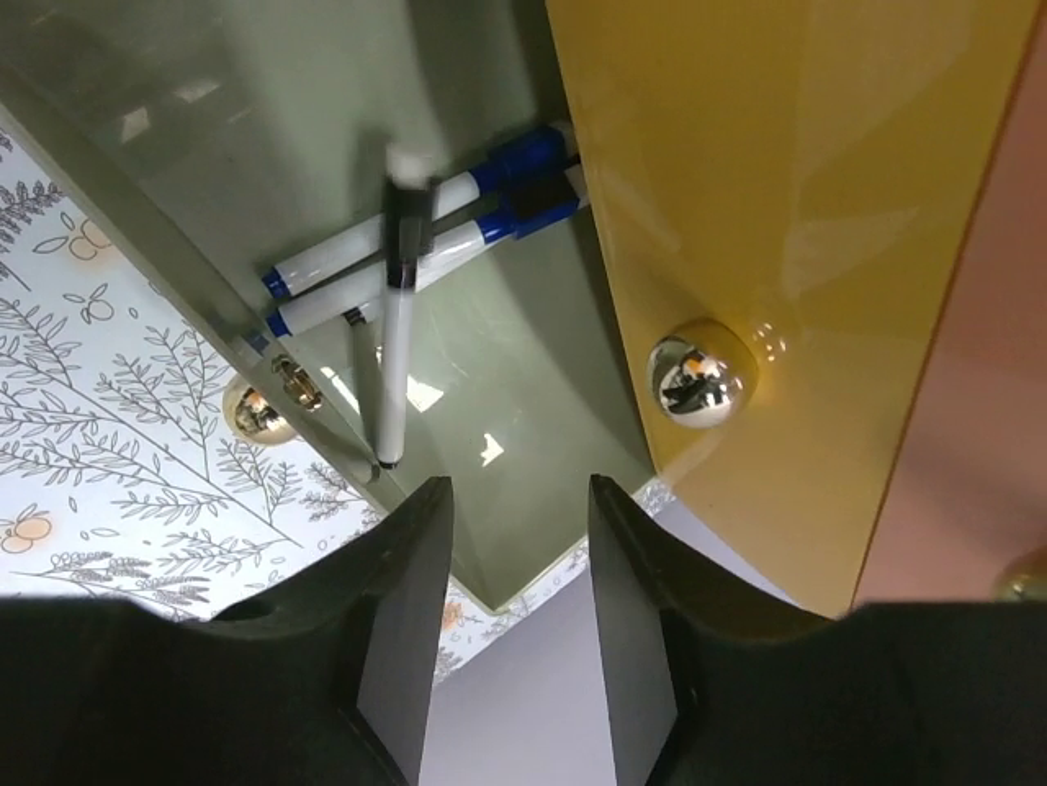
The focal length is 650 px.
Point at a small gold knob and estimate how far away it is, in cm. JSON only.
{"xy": [699, 367], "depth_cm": 13.1}
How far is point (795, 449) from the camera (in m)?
0.140
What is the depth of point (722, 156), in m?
0.102
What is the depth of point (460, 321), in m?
0.237
